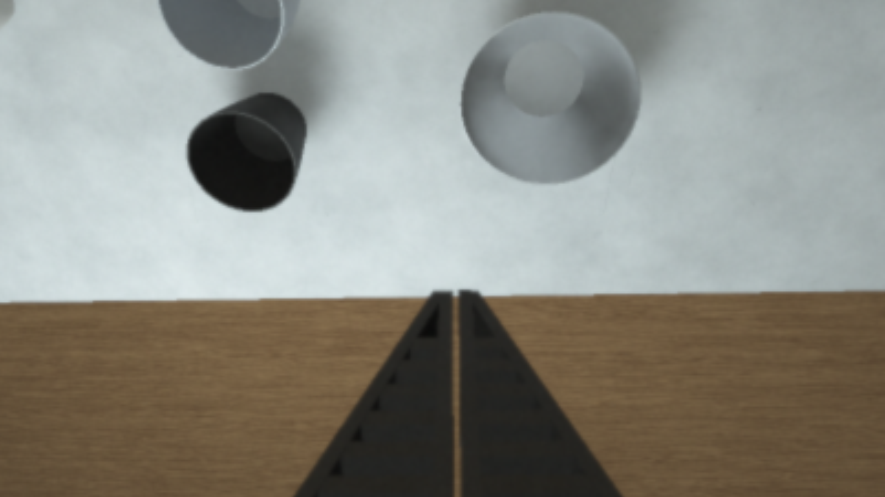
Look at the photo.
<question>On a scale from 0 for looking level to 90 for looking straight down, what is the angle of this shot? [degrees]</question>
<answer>roughly 56 degrees</answer>
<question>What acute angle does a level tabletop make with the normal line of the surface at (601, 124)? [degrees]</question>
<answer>roughly 31 degrees</answer>
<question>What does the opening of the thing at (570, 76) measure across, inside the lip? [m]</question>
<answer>roughly 0.12 meters</answer>
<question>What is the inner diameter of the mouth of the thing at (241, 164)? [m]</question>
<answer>roughly 0.08 meters</answer>
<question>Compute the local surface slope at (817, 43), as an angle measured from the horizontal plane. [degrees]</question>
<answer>roughly 0 degrees</answer>
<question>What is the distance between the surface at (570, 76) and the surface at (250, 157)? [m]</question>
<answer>roughly 0.26 meters</answer>
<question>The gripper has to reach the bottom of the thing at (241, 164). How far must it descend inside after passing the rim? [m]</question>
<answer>roughly 0.06 meters</answer>
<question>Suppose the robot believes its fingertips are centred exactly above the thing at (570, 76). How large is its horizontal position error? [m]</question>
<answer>roughly 0.09 meters</answer>
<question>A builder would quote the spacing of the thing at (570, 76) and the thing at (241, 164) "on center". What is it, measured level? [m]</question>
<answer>roughly 0.22 meters</answer>
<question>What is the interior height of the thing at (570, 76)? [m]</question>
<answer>roughly 0.05 meters</answer>
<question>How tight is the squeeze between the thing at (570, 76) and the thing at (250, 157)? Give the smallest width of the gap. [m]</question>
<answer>roughly 0.12 meters</answer>
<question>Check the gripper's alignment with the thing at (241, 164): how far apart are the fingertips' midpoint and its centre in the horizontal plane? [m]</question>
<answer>roughly 0.21 meters</answer>
